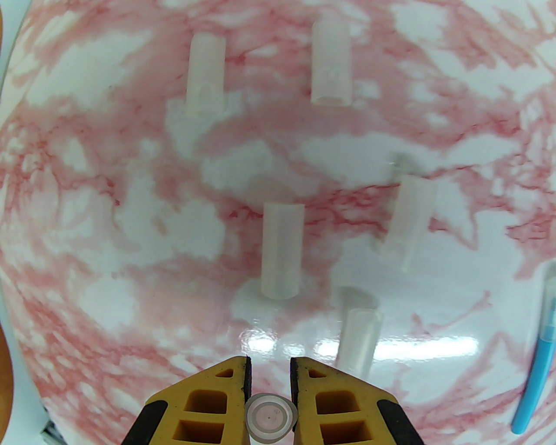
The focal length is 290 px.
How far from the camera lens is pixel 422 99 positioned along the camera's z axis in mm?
101

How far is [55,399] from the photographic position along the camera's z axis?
17.6cm

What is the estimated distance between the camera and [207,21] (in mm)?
110

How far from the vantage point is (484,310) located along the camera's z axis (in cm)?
10.8

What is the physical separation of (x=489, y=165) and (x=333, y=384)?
11.0 cm

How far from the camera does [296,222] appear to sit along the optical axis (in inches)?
4.48

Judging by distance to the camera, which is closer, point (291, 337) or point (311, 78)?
point (311, 78)

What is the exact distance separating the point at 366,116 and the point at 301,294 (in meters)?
0.078

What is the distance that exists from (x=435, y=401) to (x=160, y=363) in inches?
6.09

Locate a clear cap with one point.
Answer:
(271, 417)

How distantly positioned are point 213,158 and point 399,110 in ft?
0.261

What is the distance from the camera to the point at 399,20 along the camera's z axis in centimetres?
9.6

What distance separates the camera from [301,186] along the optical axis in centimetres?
11.5

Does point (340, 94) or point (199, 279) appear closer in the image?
point (340, 94)

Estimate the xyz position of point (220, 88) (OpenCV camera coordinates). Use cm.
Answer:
(-2.1, -5.6, 11.1)

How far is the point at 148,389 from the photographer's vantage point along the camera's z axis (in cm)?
14.5

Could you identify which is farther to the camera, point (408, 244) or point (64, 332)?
point (64, 332)

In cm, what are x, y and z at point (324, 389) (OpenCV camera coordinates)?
(1.4, 4.4, 6.9)
